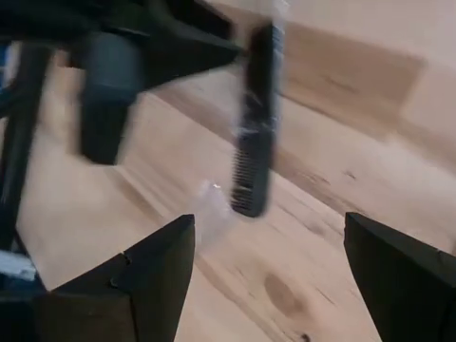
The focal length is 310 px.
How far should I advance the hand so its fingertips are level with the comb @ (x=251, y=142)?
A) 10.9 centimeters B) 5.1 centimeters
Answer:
A)
